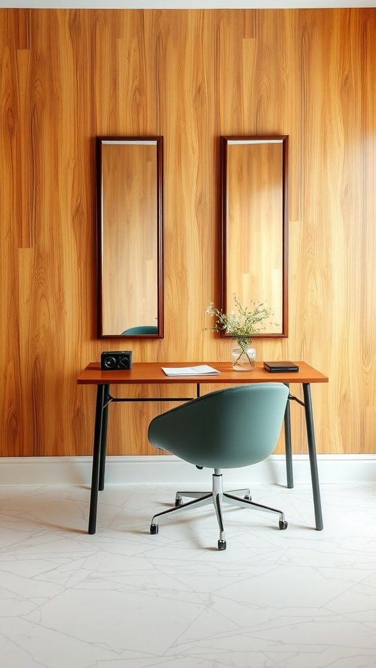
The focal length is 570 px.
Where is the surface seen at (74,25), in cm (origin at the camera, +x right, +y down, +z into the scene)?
(-64, -175, 325)

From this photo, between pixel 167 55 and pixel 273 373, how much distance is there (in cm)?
191

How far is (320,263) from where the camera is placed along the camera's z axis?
11.0ft

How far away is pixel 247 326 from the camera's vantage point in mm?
3072

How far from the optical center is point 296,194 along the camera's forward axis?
334 cm

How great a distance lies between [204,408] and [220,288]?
113 cm

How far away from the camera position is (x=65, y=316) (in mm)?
3340

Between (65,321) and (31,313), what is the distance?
0.66 ft

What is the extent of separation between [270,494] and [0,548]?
1449 millimetres

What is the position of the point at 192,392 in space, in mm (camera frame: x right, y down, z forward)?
(29, 345, 3385)

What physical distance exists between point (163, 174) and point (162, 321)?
0.85 m

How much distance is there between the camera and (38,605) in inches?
80.7

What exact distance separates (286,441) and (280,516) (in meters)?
0.68

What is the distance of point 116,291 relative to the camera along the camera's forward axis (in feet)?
10.8

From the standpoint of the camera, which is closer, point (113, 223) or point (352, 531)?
point (352, 531)

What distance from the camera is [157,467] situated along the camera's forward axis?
3365mm

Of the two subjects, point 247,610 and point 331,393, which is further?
point 331,393

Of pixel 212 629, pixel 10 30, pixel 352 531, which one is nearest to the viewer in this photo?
pixel 212 629

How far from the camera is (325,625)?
6.31 feet

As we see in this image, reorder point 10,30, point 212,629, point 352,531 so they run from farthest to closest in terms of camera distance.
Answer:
point 10,30 → point 352,531 → point 212,629

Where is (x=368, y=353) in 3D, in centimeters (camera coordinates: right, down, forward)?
(107, 12, 341)

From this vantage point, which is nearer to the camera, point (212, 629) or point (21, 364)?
point (212, 629)

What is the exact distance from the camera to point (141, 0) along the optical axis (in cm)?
316
